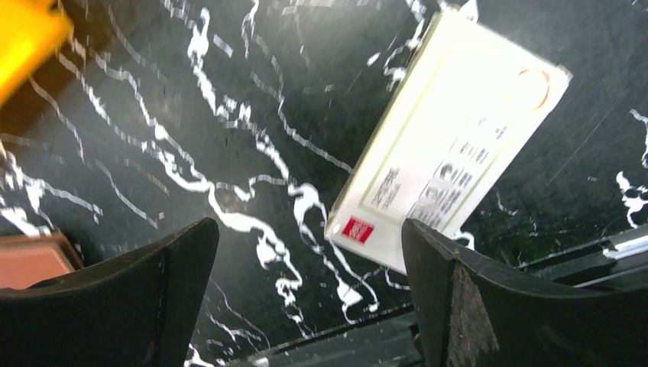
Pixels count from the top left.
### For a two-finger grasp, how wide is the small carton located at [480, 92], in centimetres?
About 5.6 centimetres

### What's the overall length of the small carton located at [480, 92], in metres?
About 0.110 metres

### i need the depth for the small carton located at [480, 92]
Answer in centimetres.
About 12.8 centimetres

